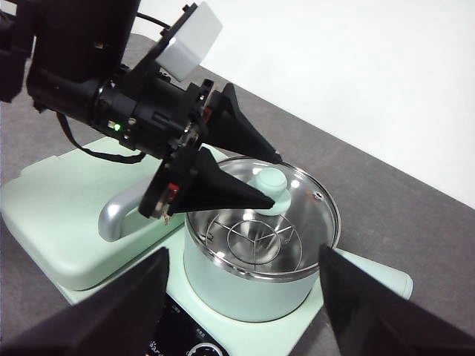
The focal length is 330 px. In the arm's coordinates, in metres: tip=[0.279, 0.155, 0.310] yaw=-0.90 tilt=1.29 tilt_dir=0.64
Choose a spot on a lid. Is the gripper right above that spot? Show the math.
Lid: at (251, 244)
Going straight down, the gripper lands: below the picture
Gap right in the picture ≈ 0.031 m
Gap up in the picture ≈ 0.177 m
Picture right, in the arm's axes = (cos(yaw), sin(yaw)) = (cos(-0.90), sin(-0.90)) = (0.622, -0.783)
Picture up, in the arm's axes = (-sin(yaw), cos(yaw)) = (0.783, 0.622)
Move = gap right · picture right + gap up · picture up = 0.031 · (0.622, -0.783) + 0.177 · (0.783, 0.622) = (0.158, 0.086) m
Goal = tip + move = (0.279, 0.155) + (0.158, 0.086) = (0.437, 0.241) m
Distance to move = √(0.158² + 0.086²) = 0.180 m
Lined up (within 0.02 m)? 0.180 ≥ 0.02, so no
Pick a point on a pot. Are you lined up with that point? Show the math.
Pot: at (251, 261)
Going straight down, the gripper lands: below the picture
Gap right in the picture ≈ 0.031 m
Gap up in the picture ≈ 0.153 m
Picture right, in the arm's axes = (cos(yaw), sin(yaw)) = (cos(-0.90), sin(-0.90)) = (0.622, -0.783)
Picture up, in the arm's axes = (-sin(yaw), cos(yaw)) = (0.783, 0.622)
Move = gap right · picture right + gap up · picture up = 0.031 · (0.622, -0.783) + 0.153 · (0.783, 0.622) = (0.139, 0.071) m
Goal = tip + move = (0.279, 0.155) + (0.139, 0.071) = (0.418, 0.226) m
Distance to move = √(0.139² + 0.071²) = 0.156 m
Lined up (within 0.02 m)? 0.156 ≥ 0.02, so no
